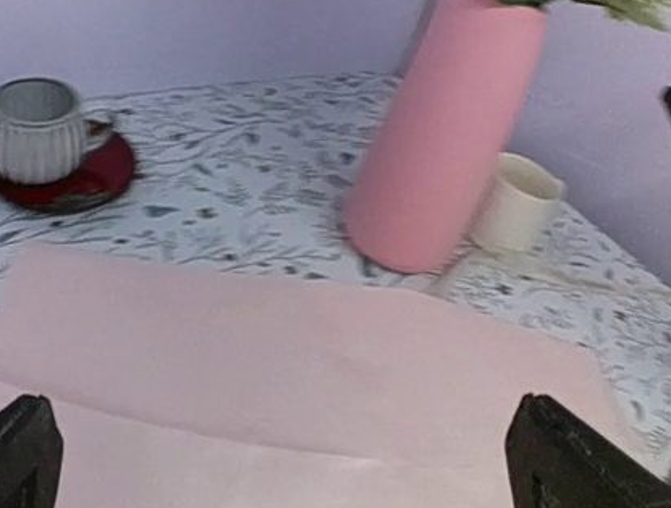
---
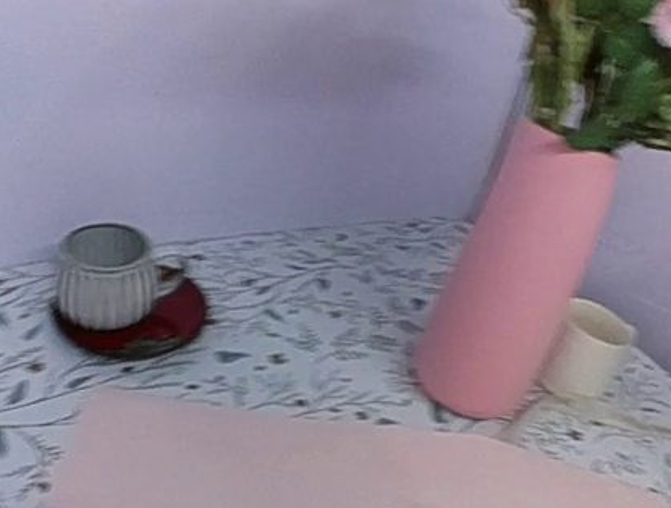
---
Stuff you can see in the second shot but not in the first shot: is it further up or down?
up
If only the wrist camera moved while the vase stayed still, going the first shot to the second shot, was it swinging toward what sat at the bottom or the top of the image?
the top
